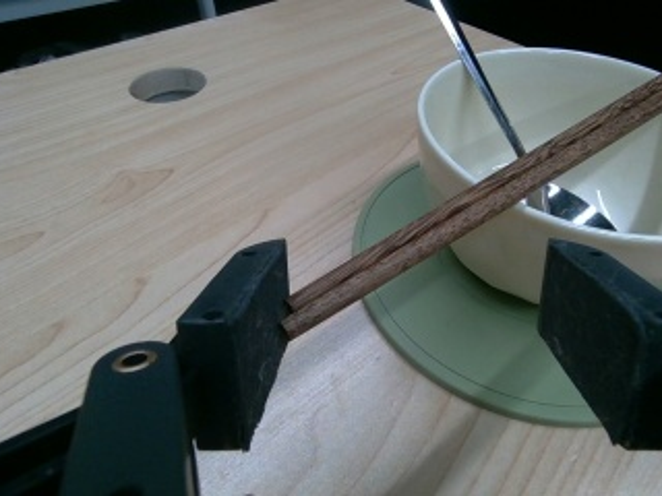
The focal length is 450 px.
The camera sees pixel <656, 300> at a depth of 67 millimetres.
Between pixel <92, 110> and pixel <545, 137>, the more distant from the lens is pixel <92, 110>.
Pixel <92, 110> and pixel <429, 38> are 259 millimetres apart.
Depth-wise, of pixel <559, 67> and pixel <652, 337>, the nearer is pixel <652, 337>.
